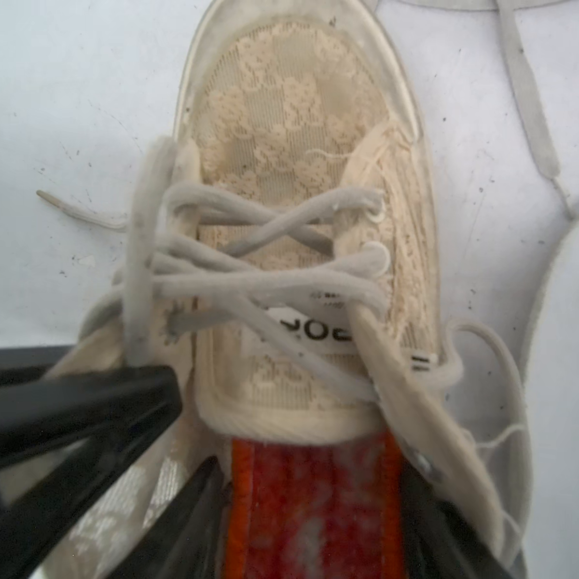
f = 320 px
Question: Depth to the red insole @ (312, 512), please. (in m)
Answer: 0.094

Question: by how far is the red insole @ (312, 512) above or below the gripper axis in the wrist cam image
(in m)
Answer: 0.008 down

